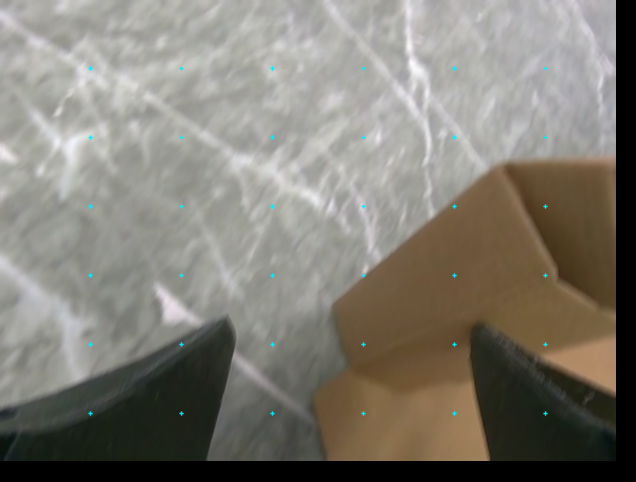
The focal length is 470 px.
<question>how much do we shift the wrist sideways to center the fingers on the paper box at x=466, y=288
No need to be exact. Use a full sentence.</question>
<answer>Centering the tool tip on the paper box at x=466, y=288 calls for a sideways translation of 4 cm to the right.</answer>
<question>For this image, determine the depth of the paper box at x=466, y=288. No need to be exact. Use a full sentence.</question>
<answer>The paper box at x=466, y=288 is at a depth of 14 cm.</answer>
